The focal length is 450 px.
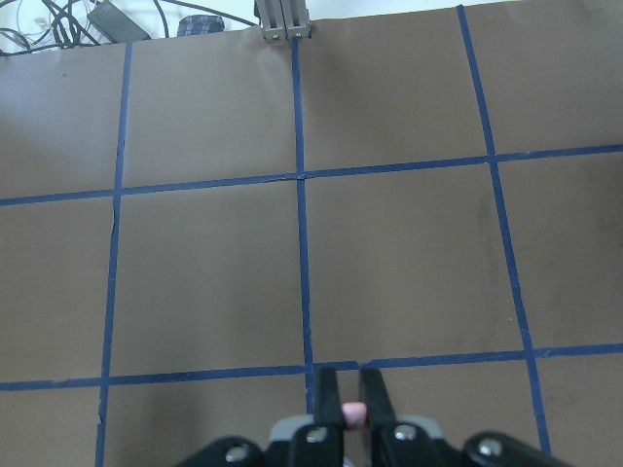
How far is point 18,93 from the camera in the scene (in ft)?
2.155

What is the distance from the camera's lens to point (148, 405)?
0.518 metres

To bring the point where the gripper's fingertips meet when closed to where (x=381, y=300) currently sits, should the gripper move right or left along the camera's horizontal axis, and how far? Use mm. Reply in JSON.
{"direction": "right", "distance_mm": 67}

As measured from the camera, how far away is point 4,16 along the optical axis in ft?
2.489

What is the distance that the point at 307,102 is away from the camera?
0.613 metres

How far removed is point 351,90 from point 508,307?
1.116ft

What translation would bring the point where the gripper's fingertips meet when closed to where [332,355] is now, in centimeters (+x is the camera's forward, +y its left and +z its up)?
(35.7, -1.0, -8.2)

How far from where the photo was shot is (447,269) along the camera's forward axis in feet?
1.752

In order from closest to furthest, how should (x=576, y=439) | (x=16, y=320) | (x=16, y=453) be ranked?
(x=576, y=439) → (x=16, y=453) → (x=16, y=320)

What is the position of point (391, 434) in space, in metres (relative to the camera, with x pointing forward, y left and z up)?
(0.113, -0.020, -0.050)

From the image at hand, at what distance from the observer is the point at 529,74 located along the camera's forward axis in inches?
23.57

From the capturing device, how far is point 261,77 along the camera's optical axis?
2.070 feet

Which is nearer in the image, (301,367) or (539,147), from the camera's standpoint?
(301,367)

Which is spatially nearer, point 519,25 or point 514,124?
point 514,124

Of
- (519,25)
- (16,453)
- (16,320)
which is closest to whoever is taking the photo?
(16,453)

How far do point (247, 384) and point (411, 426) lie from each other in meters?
0.431

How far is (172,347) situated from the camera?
1.752ft

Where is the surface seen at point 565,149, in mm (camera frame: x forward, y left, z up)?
(565, -314, 105)

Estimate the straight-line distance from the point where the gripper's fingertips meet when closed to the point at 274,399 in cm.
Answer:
37.6

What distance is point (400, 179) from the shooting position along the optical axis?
57.1cm

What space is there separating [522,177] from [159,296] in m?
0.469

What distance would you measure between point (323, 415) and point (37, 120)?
68.3 centimetres

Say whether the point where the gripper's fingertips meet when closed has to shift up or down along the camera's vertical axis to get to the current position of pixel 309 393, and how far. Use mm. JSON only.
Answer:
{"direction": "down", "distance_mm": 122}

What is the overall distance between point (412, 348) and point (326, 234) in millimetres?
167

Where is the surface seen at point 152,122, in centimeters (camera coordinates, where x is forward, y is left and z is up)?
(62.5, 22.2, 15.4)

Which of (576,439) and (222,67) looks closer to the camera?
(576,439)

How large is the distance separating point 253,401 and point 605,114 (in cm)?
56.0
